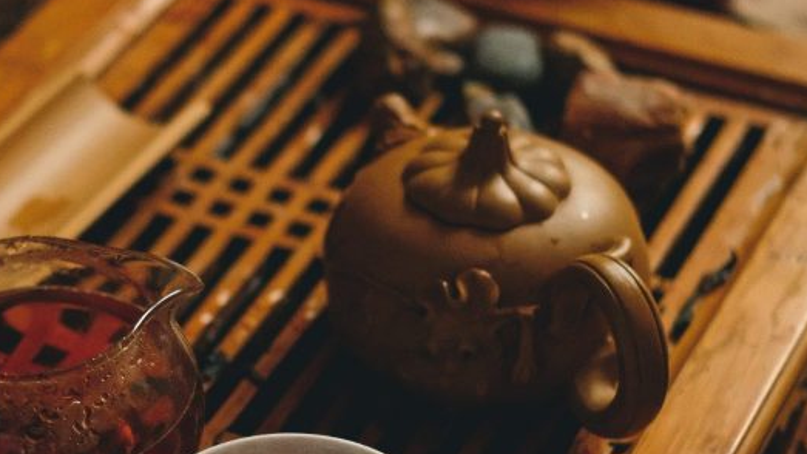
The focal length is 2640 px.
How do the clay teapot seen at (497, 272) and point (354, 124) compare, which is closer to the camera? clay teapot seen at (497, 272)
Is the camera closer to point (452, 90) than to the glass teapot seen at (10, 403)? no
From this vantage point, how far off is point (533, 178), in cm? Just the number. 66.2
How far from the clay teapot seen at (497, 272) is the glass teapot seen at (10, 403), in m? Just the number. 0.128
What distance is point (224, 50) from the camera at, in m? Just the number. 0.856
